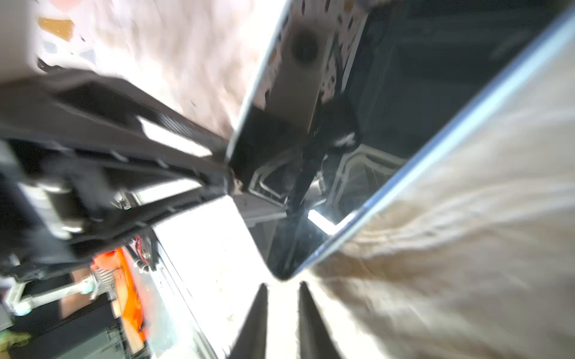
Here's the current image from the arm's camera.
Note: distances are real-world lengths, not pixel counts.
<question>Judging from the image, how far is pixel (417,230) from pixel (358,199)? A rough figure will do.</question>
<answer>2cm</answer>
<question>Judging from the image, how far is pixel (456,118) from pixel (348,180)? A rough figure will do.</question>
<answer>4cm</answer>
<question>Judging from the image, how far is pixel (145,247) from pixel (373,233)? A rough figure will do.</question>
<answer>39cm</answer>
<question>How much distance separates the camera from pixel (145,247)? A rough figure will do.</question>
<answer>35cm</answer>
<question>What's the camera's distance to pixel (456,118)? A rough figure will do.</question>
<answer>6cm</answer>
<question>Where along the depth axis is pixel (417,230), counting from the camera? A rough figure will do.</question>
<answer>7cm</answer>
